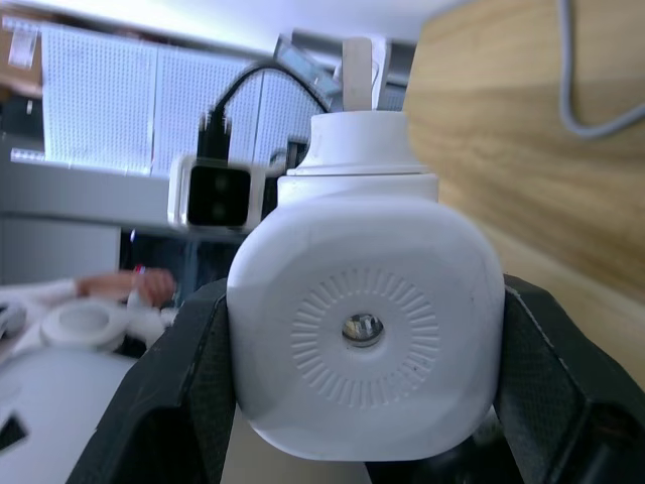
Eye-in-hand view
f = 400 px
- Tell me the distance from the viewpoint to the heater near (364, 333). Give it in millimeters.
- 84 millimeters.
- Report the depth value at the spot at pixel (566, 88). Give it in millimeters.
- Maybe 307 millimeters.
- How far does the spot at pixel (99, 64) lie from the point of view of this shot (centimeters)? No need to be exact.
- The spot at pixel (99, 64) sits about 123 centimeters away.
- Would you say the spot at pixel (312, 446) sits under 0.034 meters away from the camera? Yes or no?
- No
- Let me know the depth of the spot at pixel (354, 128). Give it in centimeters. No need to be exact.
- About 8 centimeters from the camera.
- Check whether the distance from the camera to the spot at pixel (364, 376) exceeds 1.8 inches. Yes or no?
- Yes
